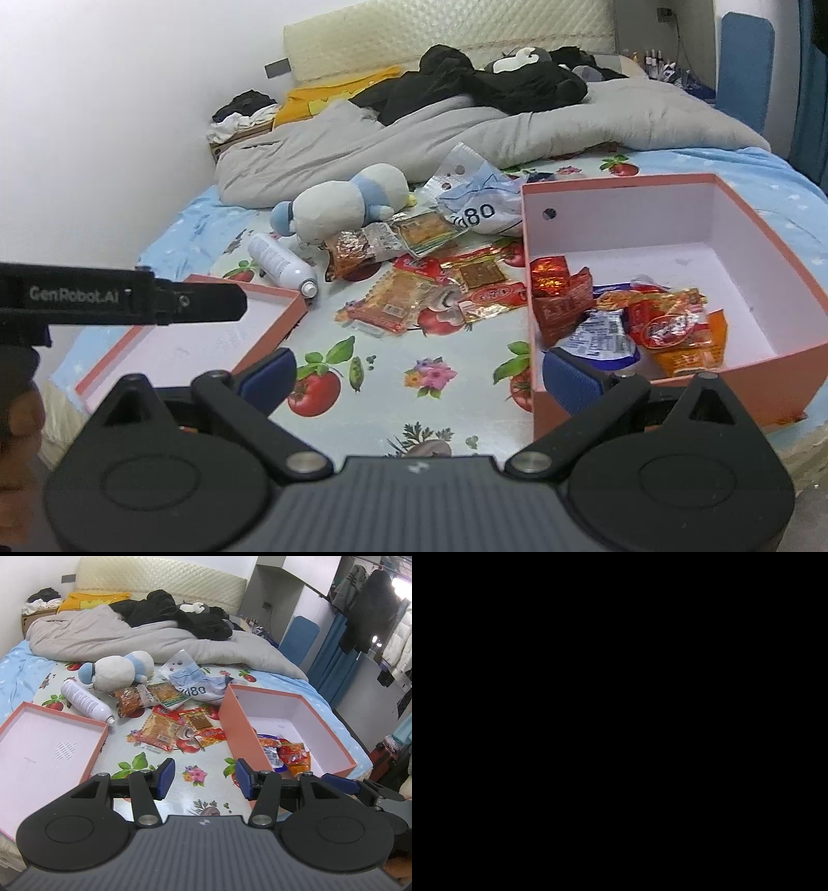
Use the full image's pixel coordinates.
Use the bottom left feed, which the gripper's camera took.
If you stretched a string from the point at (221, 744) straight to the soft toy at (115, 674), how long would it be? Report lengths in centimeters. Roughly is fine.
About 36 centimeters.
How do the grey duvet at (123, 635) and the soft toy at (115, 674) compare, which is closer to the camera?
The soft toy.
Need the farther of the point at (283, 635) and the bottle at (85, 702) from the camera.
The point at (283, 635).
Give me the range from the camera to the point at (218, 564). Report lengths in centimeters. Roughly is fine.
About 160 centimeters.
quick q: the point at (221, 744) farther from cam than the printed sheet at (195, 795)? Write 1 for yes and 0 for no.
1
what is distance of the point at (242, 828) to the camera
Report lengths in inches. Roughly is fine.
About 2 inches.
